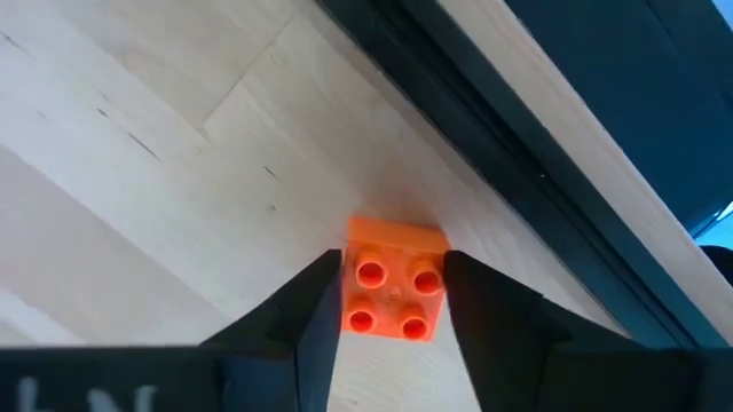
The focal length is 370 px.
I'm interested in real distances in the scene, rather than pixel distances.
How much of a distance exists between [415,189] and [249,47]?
2.31 inches

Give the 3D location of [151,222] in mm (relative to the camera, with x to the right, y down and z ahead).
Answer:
(-66, 6, 115)

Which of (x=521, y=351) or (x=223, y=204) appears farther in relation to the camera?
(x=223, y=204)

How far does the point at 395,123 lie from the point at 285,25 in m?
0.037

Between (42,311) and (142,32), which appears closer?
(142,32)

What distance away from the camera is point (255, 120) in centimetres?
10.2

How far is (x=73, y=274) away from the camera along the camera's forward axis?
0.402 ft

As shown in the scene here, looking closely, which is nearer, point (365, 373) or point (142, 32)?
point (142, 32)

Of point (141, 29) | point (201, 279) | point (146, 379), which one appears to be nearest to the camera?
point (146, 379)

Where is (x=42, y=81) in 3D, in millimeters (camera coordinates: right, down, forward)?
(-88, -34, 100)

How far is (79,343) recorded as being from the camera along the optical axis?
13.3cm

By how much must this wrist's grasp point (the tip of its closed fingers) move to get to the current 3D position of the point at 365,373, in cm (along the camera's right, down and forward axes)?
(-1.0, 4.2, 2.4)

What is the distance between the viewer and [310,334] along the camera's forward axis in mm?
66

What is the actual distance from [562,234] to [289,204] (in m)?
0.081

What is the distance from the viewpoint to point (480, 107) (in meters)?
0.094

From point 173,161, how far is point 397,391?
110mm

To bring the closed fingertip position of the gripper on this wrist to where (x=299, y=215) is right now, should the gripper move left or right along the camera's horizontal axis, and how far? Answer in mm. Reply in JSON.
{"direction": "left", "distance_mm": 30}

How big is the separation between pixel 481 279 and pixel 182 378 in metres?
0.070

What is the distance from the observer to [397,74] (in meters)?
0.095

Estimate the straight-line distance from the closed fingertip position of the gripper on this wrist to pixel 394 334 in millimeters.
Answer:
20

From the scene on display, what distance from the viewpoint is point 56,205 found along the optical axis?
0.114 metres

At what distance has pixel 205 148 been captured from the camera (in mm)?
106

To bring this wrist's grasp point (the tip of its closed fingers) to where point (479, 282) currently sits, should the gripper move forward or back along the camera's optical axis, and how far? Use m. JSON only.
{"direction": "back", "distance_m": 0.021}

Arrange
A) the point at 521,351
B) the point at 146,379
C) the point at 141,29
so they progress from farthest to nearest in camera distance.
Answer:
1. the point at 141,29
2. the point at 521,351
3. the point at 146,379

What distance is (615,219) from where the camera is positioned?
104 mm

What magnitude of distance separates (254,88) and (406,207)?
5.4 centimetres

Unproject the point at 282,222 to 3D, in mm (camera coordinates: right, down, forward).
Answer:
(-25, 5, 113)
